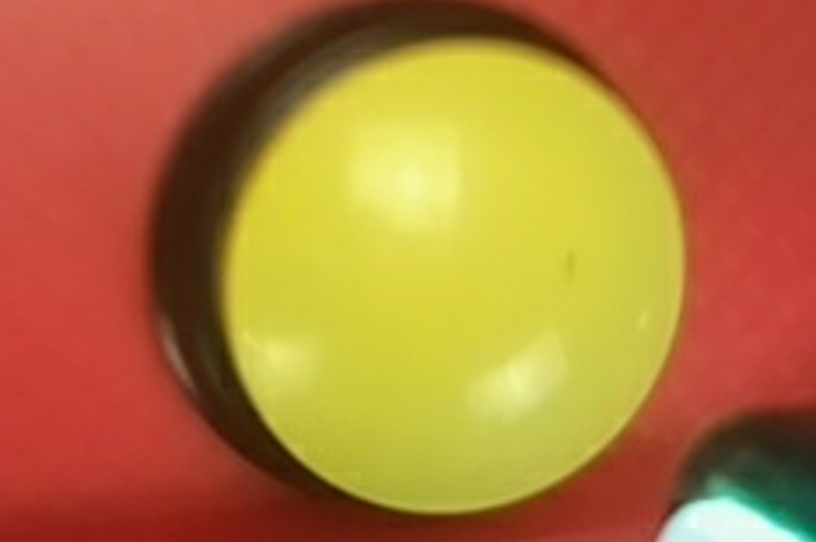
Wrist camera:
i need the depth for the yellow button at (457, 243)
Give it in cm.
16.9 cm
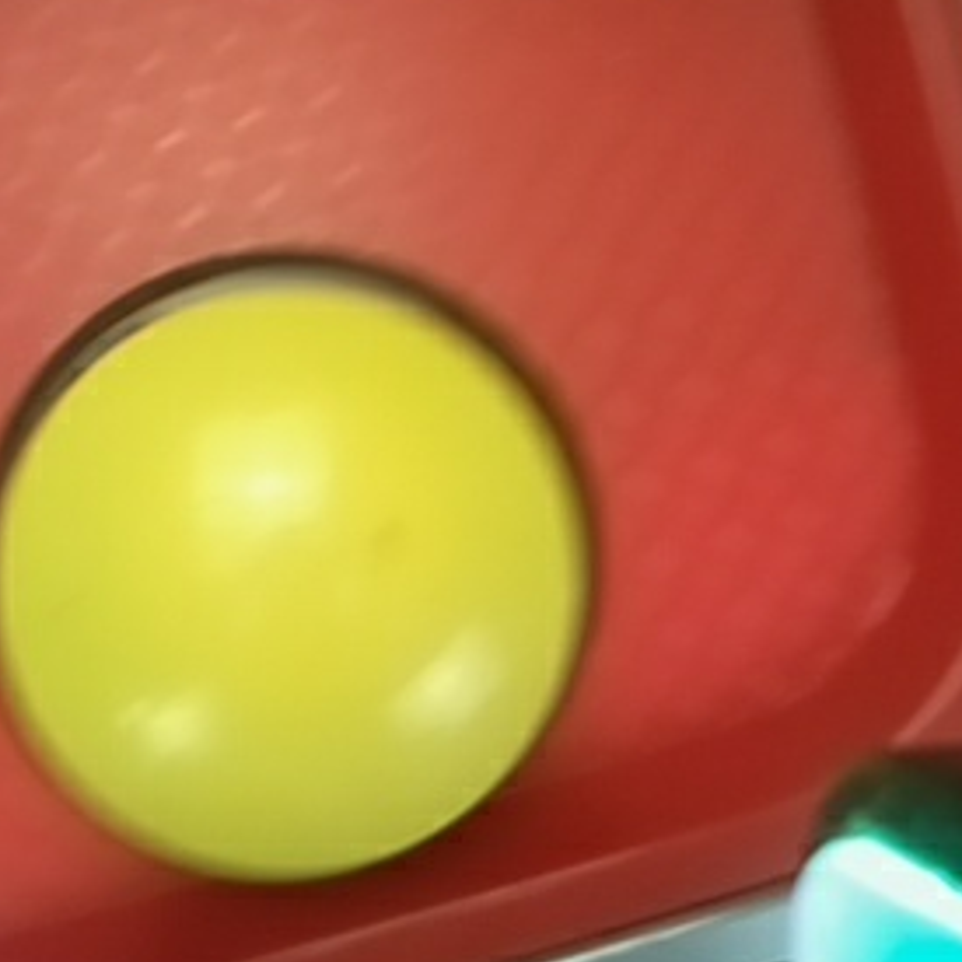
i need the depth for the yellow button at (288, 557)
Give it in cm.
13.6 cm
